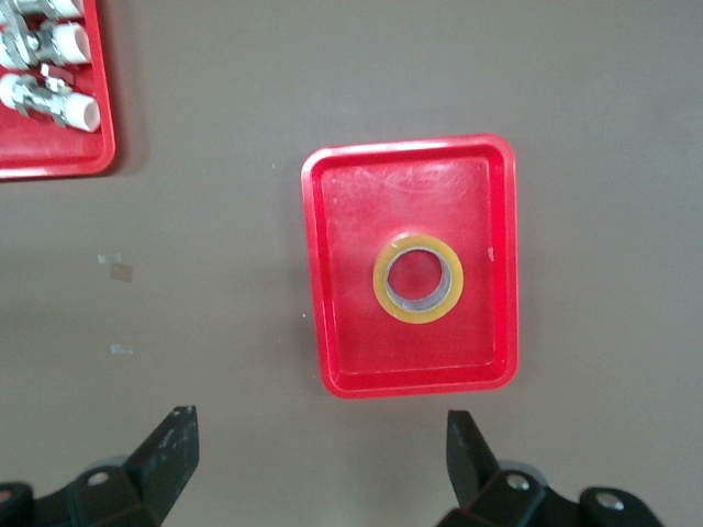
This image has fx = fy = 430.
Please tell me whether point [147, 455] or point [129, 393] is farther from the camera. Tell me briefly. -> Point [129, 393], by depth.
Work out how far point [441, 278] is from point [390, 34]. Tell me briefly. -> 31.6 centimeters or so.
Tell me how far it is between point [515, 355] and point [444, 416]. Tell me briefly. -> About 13.7 centimeters apart.
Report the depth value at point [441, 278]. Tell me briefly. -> Point [441, 278] sits about 57.4 centimeters away.
